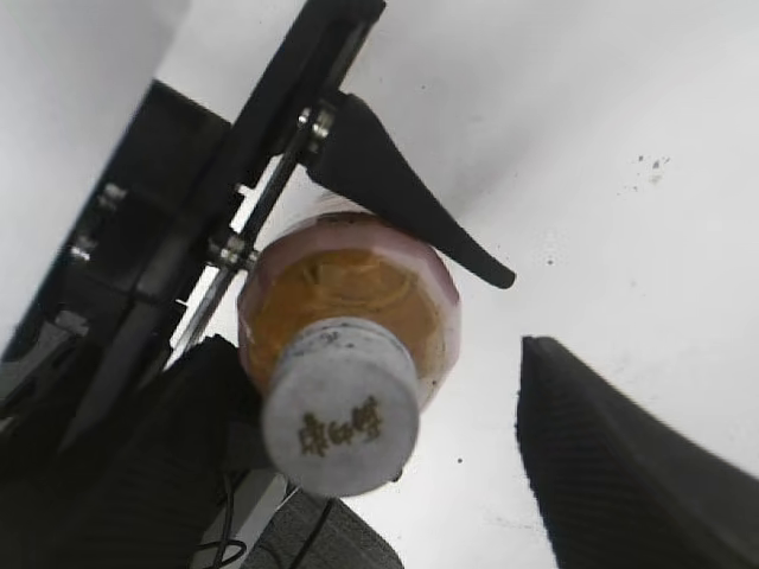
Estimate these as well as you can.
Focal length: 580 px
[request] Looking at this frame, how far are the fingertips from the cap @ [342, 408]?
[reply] 2.1 centimeters
